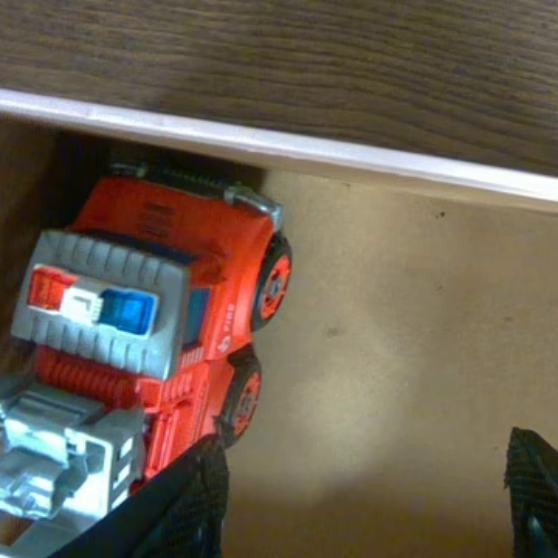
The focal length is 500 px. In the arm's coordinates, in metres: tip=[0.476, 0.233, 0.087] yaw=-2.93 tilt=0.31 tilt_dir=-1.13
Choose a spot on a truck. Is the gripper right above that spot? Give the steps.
Truck: pixel (157, 281)
Spot straight below the gripper: (372, 338)
Error right in the image ≈ -0.051 m
Error up in the image ≈ 0.029 m
Image right, in the arm's axes = (cos(yaw), sin(yaw)) = (cos(-2.93), sin(-2.93)) = (-0.978, -0.210)
Image up, in the arm's axes = (-sin(yaw), cos(yaw)) = (0.210, -0.978)
Move = error right × image right + error up × image up = -0.051 × (-0.978, -0.210) + 0.029 × (0.210, -0.978) = (0.056, -0.018) m
New position = tip + move = (0.476, 0.233) + (0.056, -0.018) = (0.532, 0.215) m
Distance to move = √(0.056² + (-0.018)²) = 0.059 m
Lined up (within 0.02 m)? 0.059 ≥ 0.02, so no
